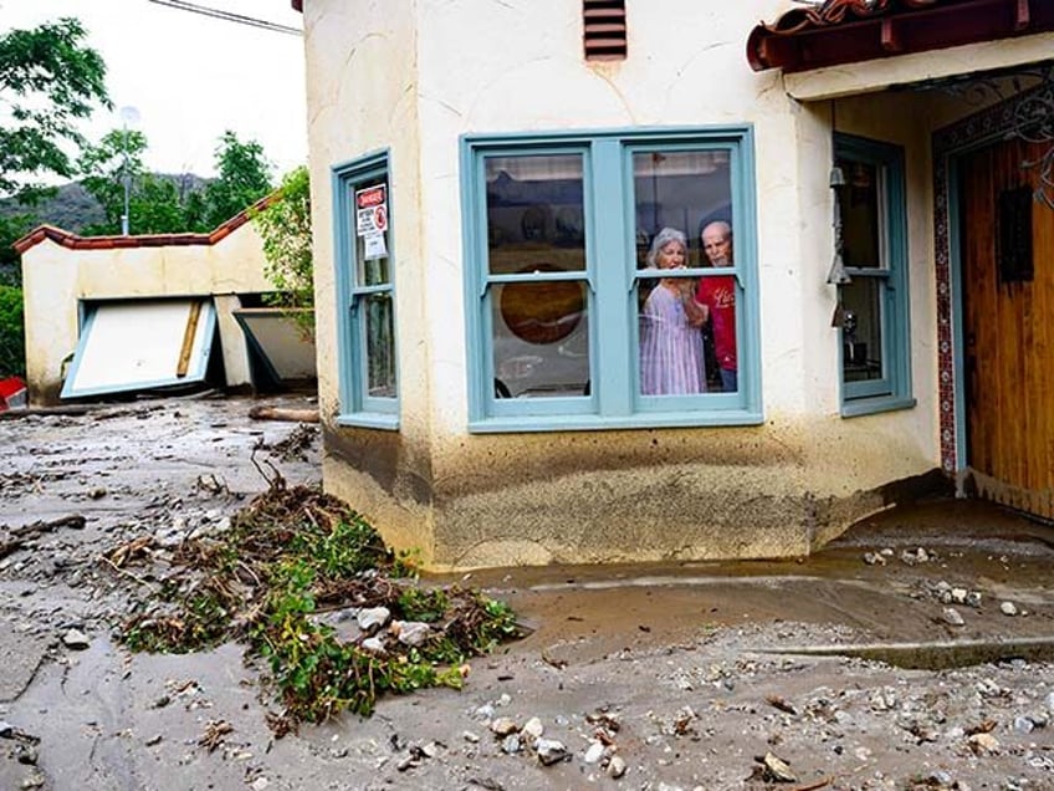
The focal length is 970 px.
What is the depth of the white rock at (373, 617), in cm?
455.1
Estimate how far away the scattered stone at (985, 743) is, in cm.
332.8
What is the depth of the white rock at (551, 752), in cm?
340.8
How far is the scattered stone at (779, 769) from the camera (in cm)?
320.9
